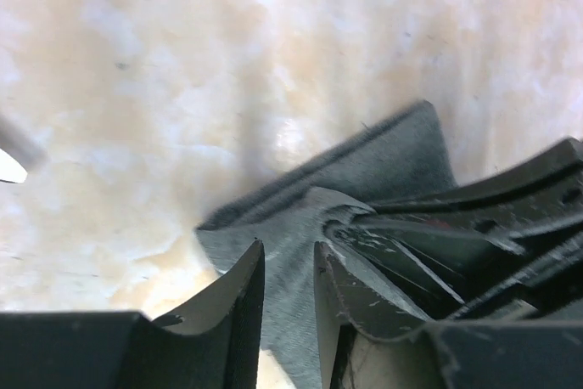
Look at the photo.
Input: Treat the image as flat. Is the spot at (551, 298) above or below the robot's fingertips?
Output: Below
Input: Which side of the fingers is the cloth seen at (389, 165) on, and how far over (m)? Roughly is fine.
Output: Right by 0.06m
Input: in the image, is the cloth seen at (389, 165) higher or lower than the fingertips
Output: Higher
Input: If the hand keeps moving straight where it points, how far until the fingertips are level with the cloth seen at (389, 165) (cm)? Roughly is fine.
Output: 7cm
